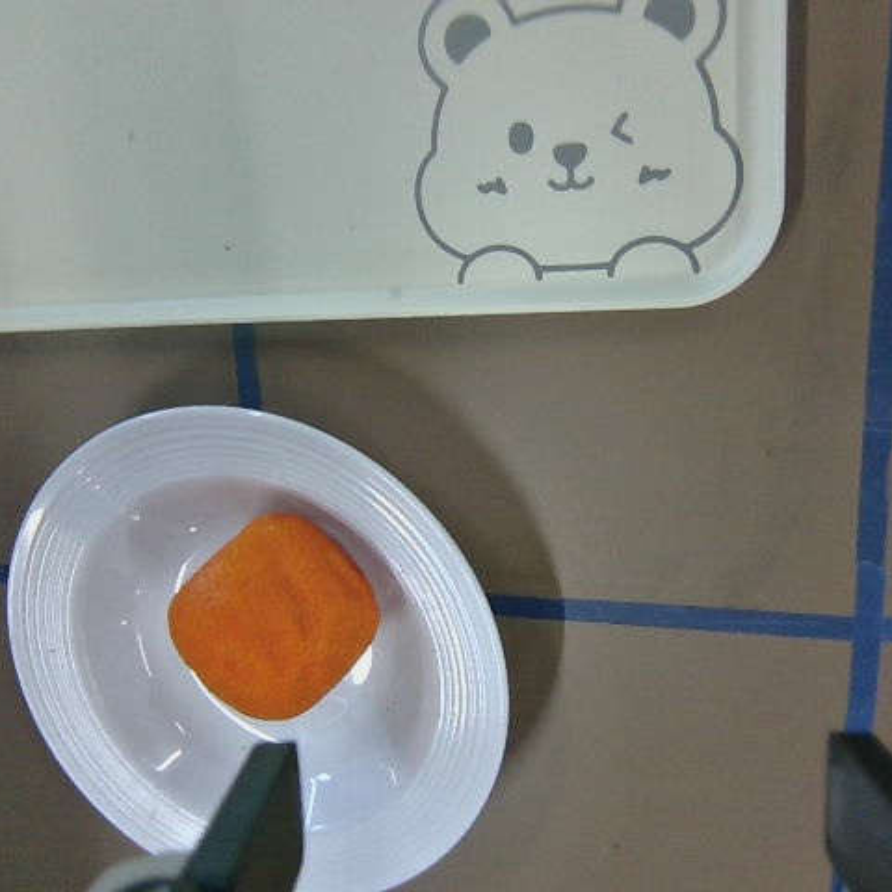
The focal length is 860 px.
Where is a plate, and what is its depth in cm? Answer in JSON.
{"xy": [402, 744], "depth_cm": 36.4}
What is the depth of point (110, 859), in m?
0.443
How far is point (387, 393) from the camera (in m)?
0.342
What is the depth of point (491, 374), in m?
0.331
